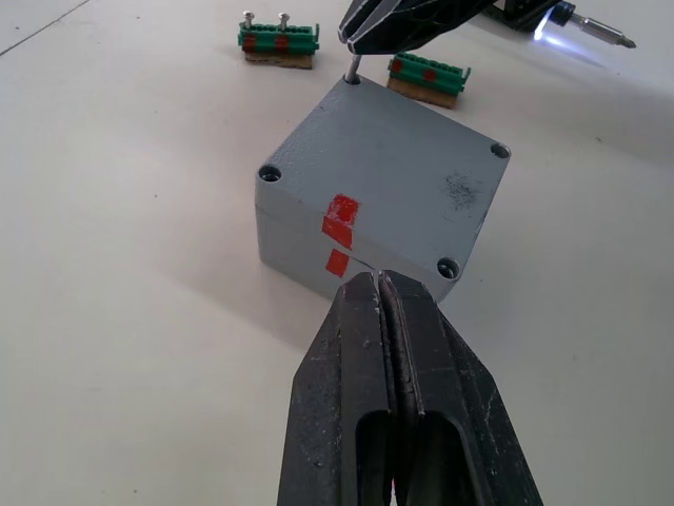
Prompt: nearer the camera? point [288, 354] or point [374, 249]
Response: I'd say point [374, 249].

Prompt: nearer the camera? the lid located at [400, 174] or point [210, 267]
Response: I'd say the lid located at [400, 174].

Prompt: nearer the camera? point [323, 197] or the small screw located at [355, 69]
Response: I'd say point [323, 197].

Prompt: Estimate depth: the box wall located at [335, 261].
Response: It's roughly 15.7 centimeters from the lens.

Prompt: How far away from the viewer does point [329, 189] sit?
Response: Its depth is about 14.4 centimeters.

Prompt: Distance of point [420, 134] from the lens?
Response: 16.4 centimeters.

